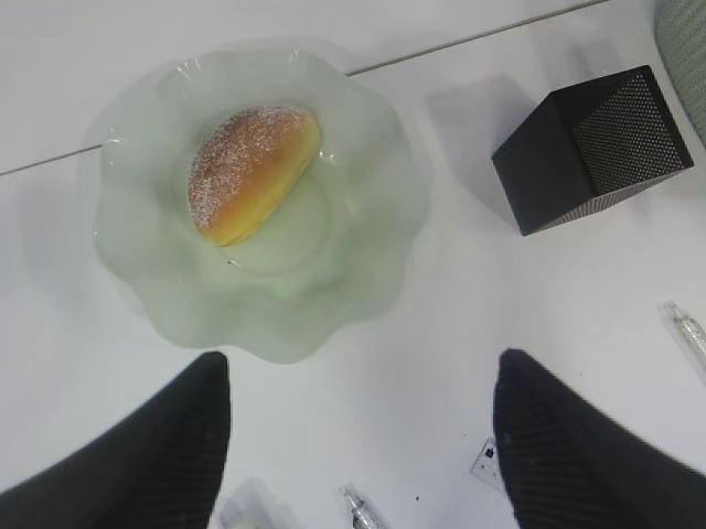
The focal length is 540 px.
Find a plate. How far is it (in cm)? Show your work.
Pixel: (167, 299)
Edges: (101, 180), (425, 221)
Size in pixels = sqrt((425 - 101)^2 + (221 - 180)^2) = 327 px
Physical size: about 21.7 cm
Depth = focal length * physical size / size in pixels = 540 * 21.7 / 327 = 35.8 cm
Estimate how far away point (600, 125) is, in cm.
40.3
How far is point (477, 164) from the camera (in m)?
0.441
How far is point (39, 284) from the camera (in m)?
0.390
